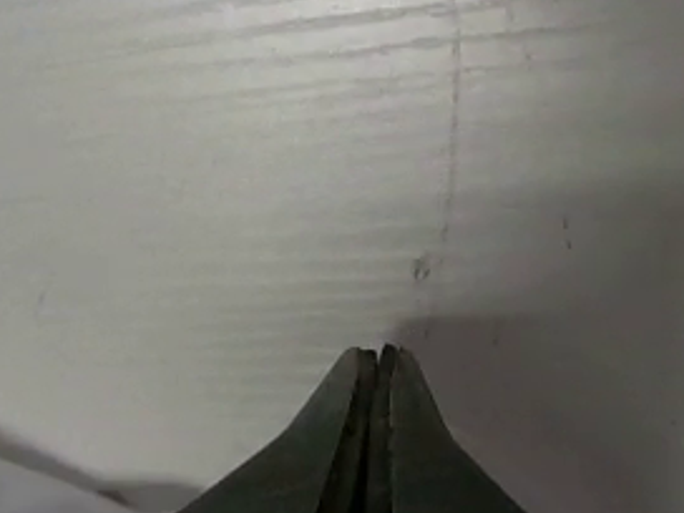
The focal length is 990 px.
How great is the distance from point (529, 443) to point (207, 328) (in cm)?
5.6

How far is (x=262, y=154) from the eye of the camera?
15.6 centimetres

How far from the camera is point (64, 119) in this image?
163 mm

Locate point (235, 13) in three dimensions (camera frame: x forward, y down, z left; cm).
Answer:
(15.1, -3.7, 1.6)

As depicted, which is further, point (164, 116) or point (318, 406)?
point (164, 116)

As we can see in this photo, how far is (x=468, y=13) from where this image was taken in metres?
0.142

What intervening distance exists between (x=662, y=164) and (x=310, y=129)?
0.174ft

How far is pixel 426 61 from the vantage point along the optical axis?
14.5cm

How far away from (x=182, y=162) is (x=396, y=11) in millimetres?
42

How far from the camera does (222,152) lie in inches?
6.19

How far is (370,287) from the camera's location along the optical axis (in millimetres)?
157

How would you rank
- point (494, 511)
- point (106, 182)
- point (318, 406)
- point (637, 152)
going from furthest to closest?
point (106, 182), point (637, 152), point (318, 406), point (494, 511)

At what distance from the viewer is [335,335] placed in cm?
16.0

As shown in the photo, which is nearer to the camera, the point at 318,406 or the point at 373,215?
the point at 318,406

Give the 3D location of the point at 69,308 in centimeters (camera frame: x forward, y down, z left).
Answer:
(17.2, 0.9, 4.6)

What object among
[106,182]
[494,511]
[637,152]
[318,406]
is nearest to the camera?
[494,511]

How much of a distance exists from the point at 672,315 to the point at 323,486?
0.248ft

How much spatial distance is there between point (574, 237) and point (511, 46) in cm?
3.0

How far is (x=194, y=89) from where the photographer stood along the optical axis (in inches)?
6.13

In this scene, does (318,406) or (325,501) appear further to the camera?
(318,406)

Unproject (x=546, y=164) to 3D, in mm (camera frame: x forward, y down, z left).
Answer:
(145, -14, -31)

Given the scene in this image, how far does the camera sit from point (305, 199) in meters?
0.156

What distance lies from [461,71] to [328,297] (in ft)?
0.137
